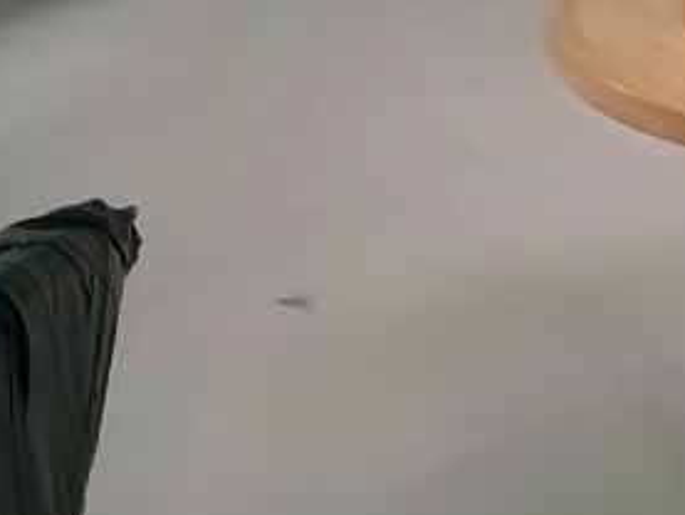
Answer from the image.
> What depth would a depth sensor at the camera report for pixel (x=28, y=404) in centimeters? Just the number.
7.5
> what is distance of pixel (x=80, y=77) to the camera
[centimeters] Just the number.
33.9
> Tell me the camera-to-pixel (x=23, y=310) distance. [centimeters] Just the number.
7.4
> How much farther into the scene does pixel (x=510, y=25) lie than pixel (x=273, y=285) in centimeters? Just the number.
9.8
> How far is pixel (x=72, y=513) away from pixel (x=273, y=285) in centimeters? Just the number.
18.2
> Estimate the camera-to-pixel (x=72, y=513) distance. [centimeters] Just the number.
8.7
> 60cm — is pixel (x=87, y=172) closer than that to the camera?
Yes.
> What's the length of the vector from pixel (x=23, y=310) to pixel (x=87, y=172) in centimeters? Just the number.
23.9
